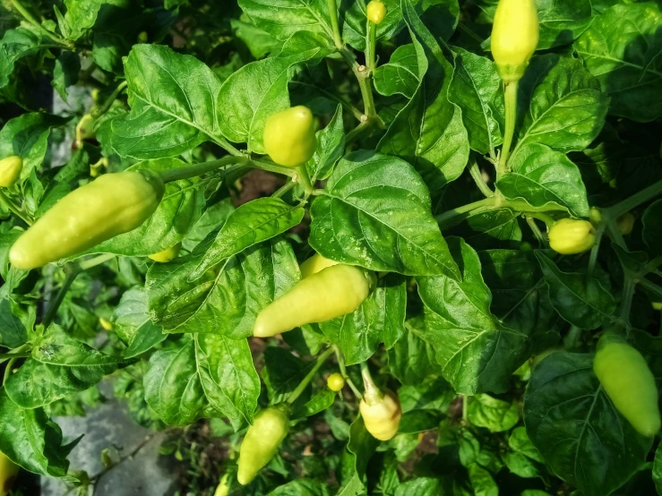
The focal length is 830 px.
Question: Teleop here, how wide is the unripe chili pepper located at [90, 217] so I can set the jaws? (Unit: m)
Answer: 0.016 m

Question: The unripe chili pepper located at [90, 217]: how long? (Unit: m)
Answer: It measures roughly 0.048 m.

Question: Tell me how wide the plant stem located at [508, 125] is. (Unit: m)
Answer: About 0.003 m, judging by the image.

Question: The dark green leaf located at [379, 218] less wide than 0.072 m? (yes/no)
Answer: yes

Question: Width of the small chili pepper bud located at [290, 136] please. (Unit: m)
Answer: Around 0.016 m across.

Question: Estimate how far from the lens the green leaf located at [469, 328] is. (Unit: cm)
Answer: It's 30.8 cm away.

